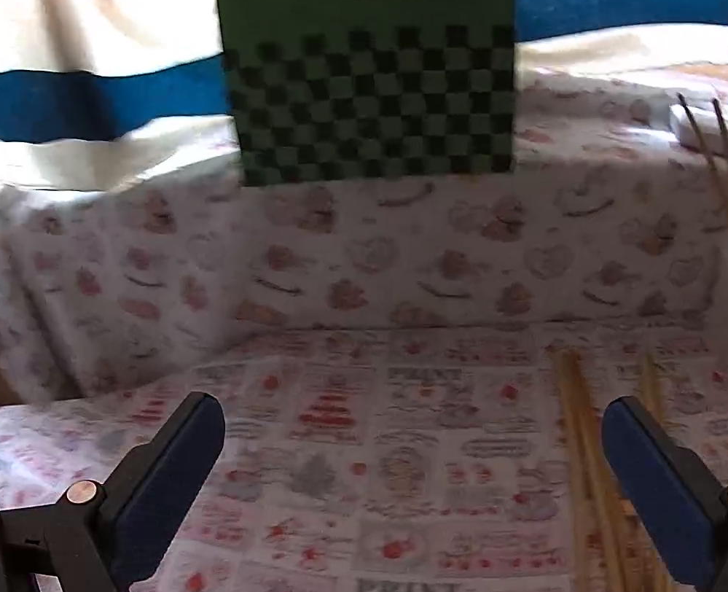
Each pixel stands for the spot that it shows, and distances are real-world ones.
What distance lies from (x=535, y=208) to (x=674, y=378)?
17.2 centimetres

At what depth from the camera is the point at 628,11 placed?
283 mm

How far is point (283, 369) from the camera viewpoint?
34.3cm

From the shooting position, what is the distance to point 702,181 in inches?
10.20

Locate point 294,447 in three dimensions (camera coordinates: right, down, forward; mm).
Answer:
(-47, 99, 280)

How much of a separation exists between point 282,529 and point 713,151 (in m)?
0.413

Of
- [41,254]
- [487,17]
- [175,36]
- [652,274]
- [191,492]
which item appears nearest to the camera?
[191,492]

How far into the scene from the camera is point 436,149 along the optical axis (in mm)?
254

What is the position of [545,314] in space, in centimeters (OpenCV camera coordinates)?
(14.8, 1.7, 34.6)

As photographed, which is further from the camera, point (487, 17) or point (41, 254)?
point (41, 254)

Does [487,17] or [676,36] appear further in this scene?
[676,36]

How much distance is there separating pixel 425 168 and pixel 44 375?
473 mm

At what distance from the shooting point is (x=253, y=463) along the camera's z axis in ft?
0.887

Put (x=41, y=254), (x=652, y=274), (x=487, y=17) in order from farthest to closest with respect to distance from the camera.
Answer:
(x=41, y=254) → (x=652, y=274) → (x=487, y=17)

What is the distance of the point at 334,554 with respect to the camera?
21.6 cm

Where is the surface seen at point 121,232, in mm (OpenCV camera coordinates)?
(-206, -50, 335)

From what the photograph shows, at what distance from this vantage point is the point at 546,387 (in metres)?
0.298

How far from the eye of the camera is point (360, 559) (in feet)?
0.696

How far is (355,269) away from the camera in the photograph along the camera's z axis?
33.3cm

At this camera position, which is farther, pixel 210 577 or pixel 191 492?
pixel 210 577

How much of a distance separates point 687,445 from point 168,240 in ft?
1.351

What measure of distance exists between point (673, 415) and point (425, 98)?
0.270 metres

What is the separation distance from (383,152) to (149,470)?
22.4 centimetres
